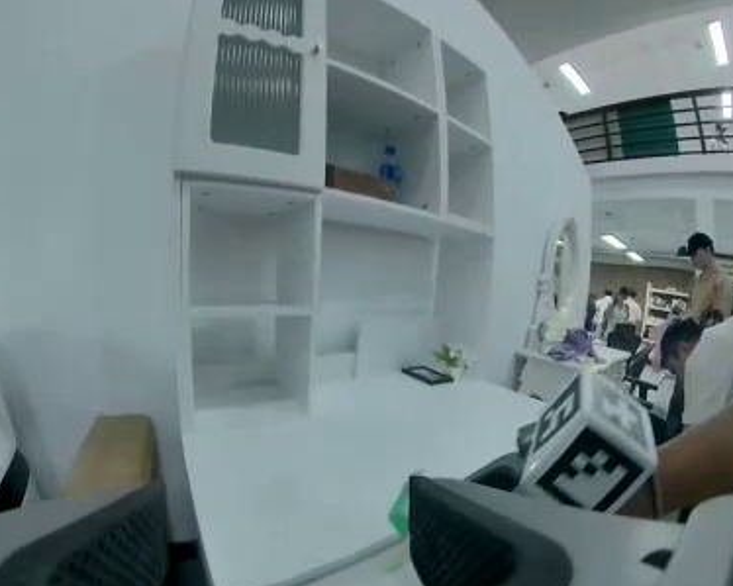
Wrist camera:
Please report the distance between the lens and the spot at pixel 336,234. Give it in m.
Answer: approximately 1.013m
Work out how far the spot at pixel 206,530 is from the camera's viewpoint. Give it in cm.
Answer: approximately 28.5cm
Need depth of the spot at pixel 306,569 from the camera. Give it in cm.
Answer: approximately 26.7cm
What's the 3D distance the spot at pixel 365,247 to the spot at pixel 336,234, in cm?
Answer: approximately 12.8cm
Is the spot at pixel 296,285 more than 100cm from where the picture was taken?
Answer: no
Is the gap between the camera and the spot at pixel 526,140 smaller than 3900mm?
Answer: yes
